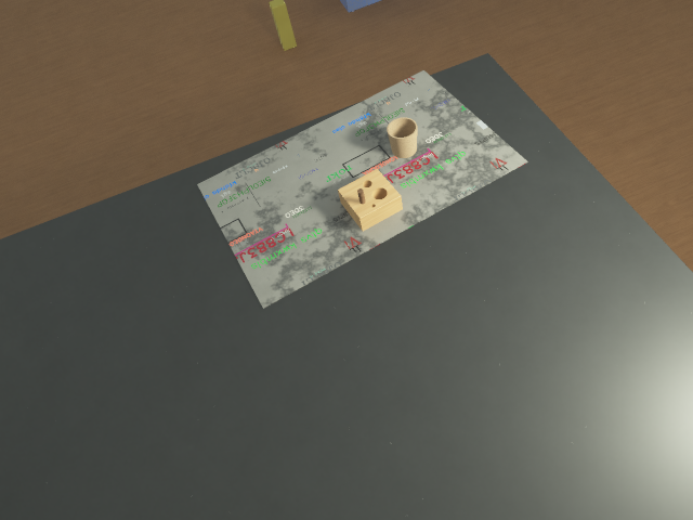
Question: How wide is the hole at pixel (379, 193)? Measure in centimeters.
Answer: approx. 2.3 cm

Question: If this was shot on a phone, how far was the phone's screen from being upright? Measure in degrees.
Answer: approx. 55°

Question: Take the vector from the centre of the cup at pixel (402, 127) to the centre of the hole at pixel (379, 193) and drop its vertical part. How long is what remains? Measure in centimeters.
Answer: approx. 12.6 cm

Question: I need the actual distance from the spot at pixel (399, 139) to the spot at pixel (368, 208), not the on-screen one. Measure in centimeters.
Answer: approx. 13.4 cm

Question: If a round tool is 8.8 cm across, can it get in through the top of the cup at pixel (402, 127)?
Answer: no

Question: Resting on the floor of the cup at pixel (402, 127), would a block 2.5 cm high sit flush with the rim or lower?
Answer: yes

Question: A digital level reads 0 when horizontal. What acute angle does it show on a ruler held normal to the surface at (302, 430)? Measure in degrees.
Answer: approx. 90°

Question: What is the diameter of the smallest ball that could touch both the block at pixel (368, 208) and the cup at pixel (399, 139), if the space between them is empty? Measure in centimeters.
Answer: approx. 5.6 cm

